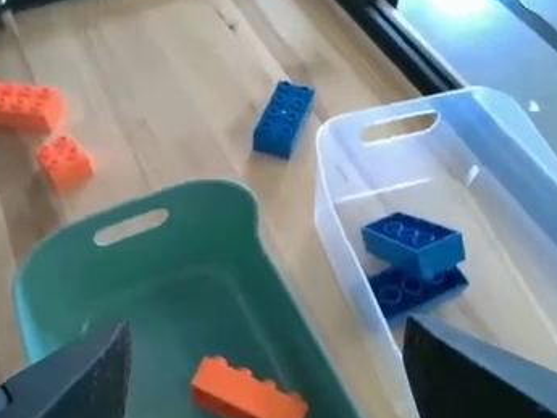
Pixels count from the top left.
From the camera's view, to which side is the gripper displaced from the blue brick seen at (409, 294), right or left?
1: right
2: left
2
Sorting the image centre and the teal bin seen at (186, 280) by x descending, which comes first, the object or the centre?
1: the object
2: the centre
2
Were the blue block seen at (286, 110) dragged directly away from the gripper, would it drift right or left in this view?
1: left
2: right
2
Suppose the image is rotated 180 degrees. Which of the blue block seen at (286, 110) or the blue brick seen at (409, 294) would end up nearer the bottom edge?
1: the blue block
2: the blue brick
1
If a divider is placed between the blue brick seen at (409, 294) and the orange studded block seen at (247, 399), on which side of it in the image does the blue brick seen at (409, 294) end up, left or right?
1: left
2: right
2
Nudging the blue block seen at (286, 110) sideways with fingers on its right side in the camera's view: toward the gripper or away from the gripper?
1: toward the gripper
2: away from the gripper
1
